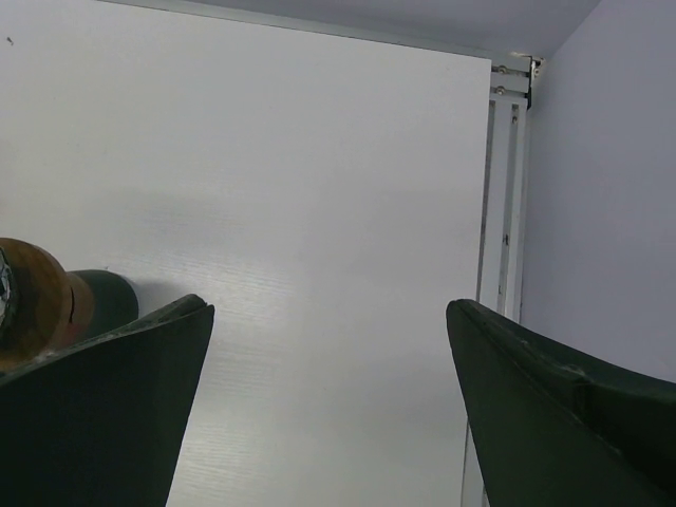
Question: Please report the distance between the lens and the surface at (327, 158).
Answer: 18.5 inches

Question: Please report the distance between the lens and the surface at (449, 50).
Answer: 20.3 inches

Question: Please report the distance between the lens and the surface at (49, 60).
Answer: 18.8 inches

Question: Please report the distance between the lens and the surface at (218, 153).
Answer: 18.3 inches

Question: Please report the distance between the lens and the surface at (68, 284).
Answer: 11.9 inches

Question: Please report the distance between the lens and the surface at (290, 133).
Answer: 18.6 inches

